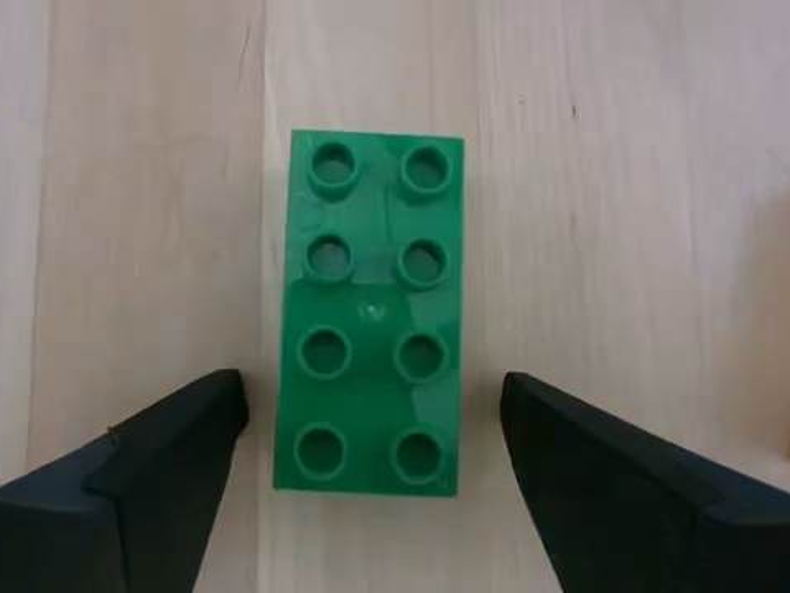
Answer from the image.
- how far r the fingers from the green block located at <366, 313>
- 24mm, roughly.
